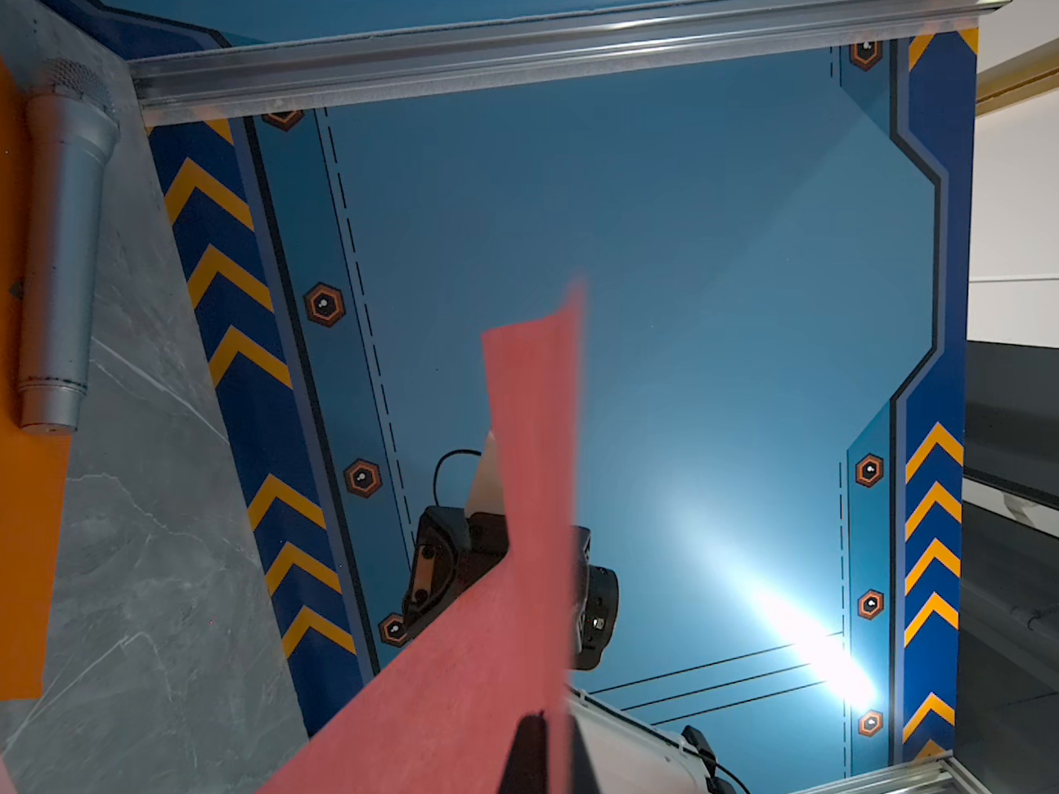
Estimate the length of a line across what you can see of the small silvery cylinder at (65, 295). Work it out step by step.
True size ≈ 23.0 cm
Opposite edges: (61, 432), (74, 62)
Size in pixels = √((74 - 61)² + (432 - 62)²) = 370 px
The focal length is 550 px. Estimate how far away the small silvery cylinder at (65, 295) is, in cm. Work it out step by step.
Depth = focal length × true size / size in pixels = 550 × 23.0 / 370 = 34.2 cm
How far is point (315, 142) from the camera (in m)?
0.594
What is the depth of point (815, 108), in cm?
66.0
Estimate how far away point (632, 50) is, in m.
0.603
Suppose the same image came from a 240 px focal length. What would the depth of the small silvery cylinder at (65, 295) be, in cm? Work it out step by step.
Depth = focal length × true size / size in pixels = 240 × 23.0 / 370 = 14.9 cm
